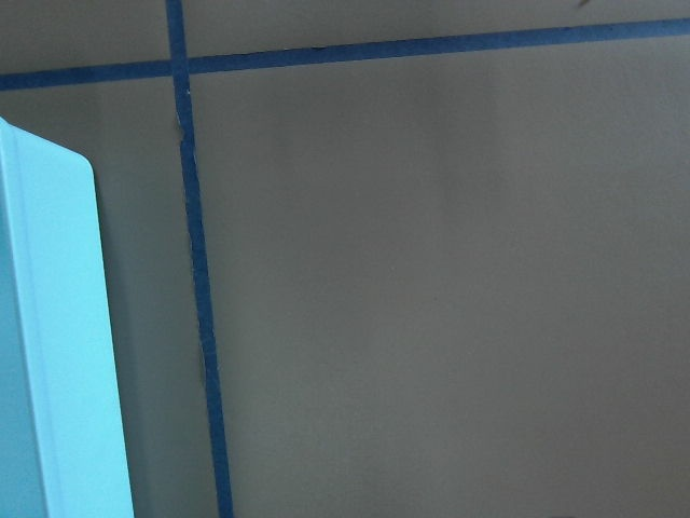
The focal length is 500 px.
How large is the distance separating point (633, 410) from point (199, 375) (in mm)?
296

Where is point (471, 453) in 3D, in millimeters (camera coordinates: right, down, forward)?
(86, 135, 342)

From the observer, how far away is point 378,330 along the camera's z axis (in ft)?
1.098

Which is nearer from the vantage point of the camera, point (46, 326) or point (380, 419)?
point (46, 326)

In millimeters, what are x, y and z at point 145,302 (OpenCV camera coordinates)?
(-133, 30, 331)

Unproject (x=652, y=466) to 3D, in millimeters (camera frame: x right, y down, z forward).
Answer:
(212, 145, 344)

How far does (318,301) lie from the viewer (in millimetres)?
333

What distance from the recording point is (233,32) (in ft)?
1.045

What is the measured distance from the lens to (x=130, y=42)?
0.318 metres

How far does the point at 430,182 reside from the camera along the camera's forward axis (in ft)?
1.074

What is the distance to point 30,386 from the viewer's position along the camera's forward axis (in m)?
0.228

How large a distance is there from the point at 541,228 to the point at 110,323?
0.962 feet

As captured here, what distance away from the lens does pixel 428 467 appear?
342mm

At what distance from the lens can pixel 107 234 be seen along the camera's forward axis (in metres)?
0.327

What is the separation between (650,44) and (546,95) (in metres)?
0.075

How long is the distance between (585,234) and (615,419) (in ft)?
0.423

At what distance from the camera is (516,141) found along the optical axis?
32.6 cm

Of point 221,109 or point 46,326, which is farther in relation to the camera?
point 221,109

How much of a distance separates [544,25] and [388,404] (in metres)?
0.269

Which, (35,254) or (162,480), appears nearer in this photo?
(35,254)

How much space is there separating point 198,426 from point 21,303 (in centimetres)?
15.3
